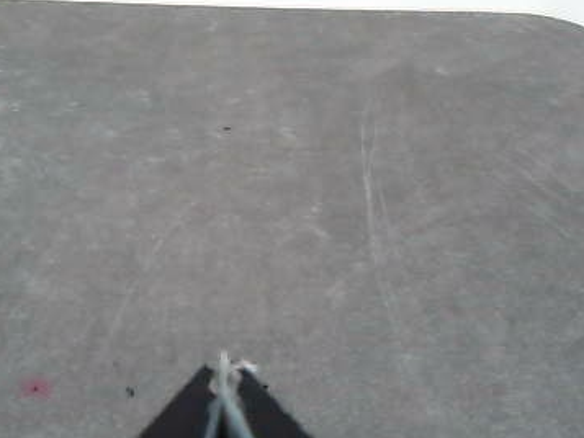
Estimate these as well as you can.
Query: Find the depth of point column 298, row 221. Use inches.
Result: 15.7in
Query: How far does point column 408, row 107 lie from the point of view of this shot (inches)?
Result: 21.5in
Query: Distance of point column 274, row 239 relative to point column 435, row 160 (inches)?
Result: 5.7in
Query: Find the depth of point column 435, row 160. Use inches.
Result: 18.8in
